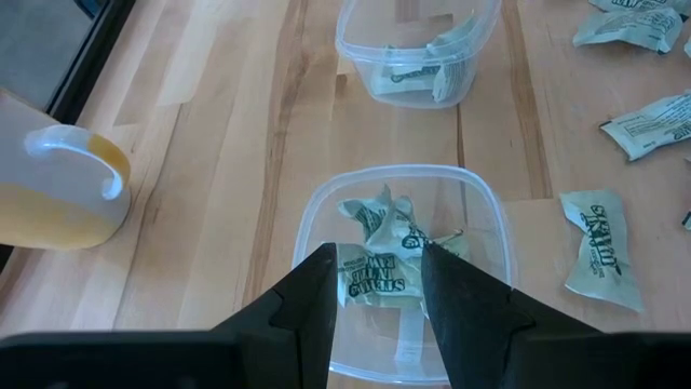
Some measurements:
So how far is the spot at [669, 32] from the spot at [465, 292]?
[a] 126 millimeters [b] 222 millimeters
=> b
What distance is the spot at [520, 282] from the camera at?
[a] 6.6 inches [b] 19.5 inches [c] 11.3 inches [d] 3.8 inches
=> a
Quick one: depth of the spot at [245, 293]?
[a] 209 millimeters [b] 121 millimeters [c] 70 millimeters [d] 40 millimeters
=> a
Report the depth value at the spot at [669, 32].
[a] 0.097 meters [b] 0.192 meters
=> b
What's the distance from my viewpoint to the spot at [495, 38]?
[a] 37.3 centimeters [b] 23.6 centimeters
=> b
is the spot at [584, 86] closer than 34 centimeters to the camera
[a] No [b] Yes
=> b
